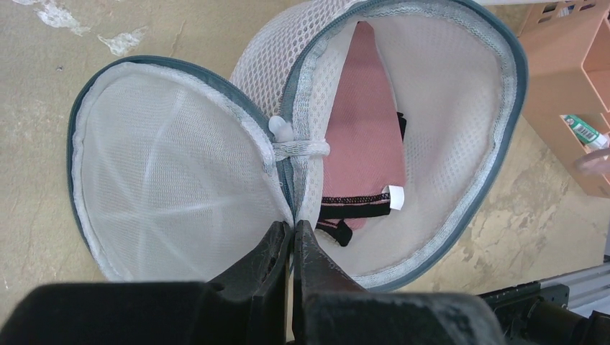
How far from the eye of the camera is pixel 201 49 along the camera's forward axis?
230 millimetres

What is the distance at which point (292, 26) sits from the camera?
0.479ft

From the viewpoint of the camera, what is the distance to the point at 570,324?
409 mm

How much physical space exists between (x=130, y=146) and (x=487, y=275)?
453 mm

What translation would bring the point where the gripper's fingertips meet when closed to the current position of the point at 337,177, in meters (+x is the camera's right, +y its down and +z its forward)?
(0.028, -0.022, 0.081)

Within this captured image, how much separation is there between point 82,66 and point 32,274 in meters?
0.140

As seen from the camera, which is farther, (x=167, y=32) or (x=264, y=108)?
(x=167, y=32)

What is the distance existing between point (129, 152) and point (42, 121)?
73mm

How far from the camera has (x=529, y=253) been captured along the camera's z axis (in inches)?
18.18

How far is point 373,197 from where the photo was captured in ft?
0.773

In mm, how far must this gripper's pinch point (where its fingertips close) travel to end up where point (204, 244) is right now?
56

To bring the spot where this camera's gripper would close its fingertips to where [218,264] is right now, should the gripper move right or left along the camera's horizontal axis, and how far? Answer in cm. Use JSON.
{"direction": "left", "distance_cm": 4.2}

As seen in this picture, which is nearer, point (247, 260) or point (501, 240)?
point (247, 260)

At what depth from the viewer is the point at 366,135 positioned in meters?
0.231

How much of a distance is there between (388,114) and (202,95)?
0.141 metres

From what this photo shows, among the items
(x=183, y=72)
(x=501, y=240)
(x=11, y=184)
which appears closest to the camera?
(x=183, y=72)

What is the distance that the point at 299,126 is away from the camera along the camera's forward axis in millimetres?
140

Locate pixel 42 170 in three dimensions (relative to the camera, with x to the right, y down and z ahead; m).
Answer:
(-0.171, -0.003, 0.197)

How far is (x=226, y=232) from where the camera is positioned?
161 millimetres

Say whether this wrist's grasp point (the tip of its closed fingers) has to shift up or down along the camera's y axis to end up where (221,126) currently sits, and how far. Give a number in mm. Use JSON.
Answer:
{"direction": "up", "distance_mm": 46}

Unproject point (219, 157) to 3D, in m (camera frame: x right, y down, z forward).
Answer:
(-0.043, -0.009, 0.148)

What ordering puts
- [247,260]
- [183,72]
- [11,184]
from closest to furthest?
1. [247,260]
2. [183,72]
3. [11,184]

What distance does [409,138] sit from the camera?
0.243 meters

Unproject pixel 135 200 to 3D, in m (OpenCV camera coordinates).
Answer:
(-0.102, 0.014, 0.182)

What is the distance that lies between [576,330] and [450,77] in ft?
1.375

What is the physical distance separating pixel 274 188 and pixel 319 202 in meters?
0.023

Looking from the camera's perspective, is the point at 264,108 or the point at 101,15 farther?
the point at 101,15
